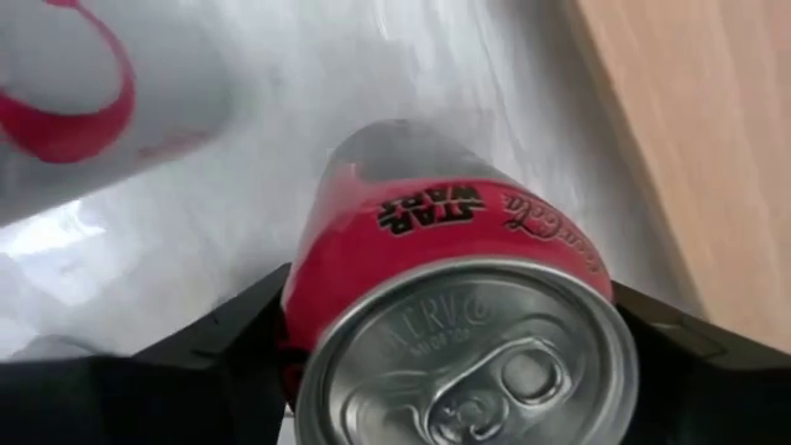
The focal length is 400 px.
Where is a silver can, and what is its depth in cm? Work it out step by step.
Location: (478, 354)
Opposite edges: (314, 351), (634, 351)
Span in pixels = 634 - 314 = 320 px
Real span ~ 5.4 cm
Distance = focal length * real span / span in pixels = 400 * 5.4 / 320 = 6.8 cm
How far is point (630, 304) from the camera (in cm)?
8.7
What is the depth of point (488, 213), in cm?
6.4
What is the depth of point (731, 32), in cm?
13.9
